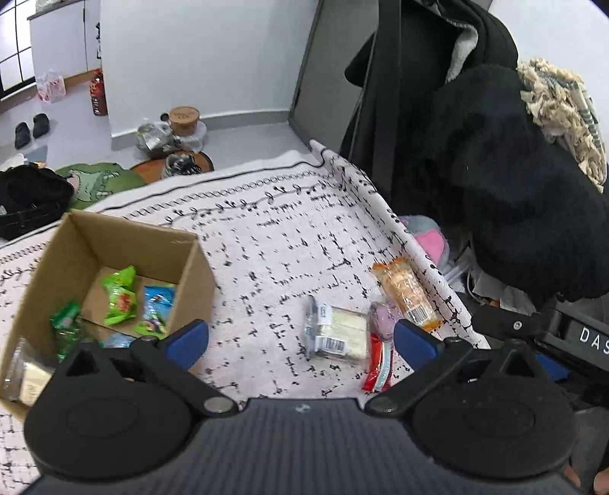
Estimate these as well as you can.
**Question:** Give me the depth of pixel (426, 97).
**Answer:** 0.320 meters.

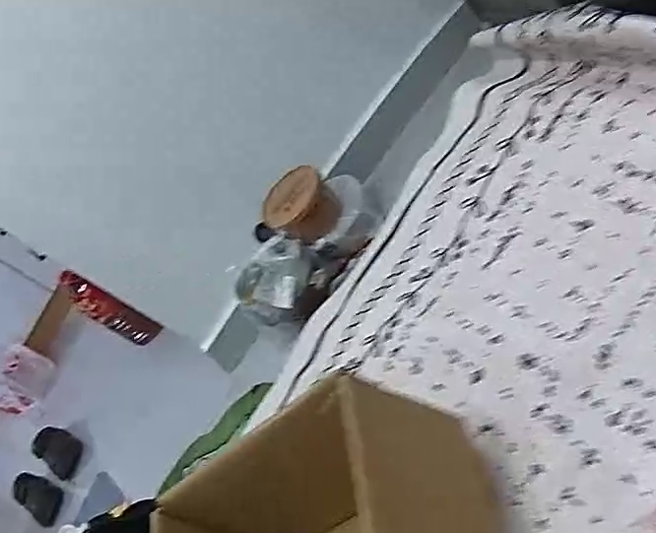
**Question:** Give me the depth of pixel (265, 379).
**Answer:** 1.387 meters.

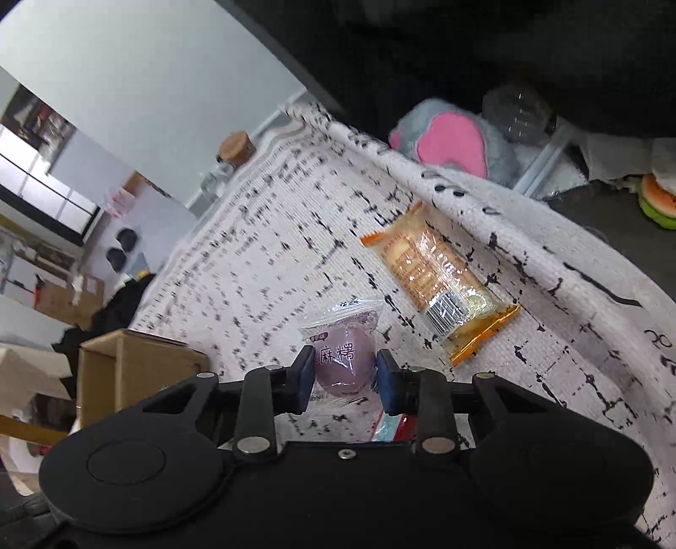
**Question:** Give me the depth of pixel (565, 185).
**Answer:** 0.196 meters.

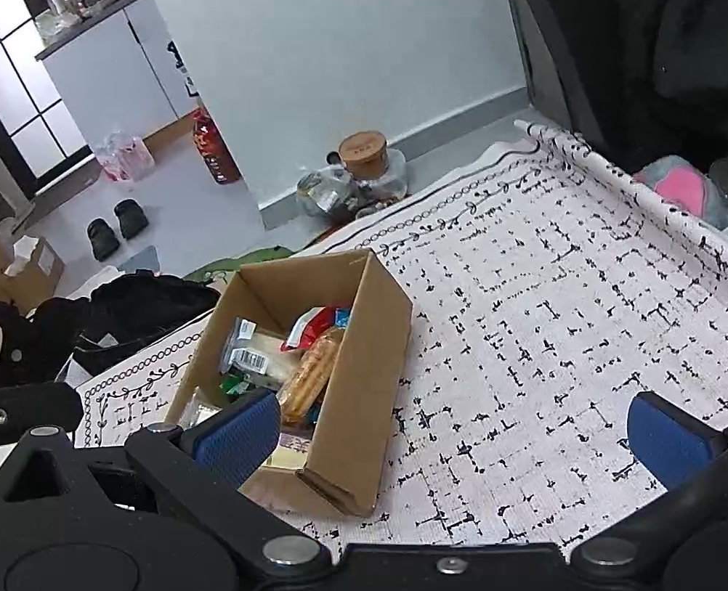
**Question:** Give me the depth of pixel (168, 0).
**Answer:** 1.170 meters.

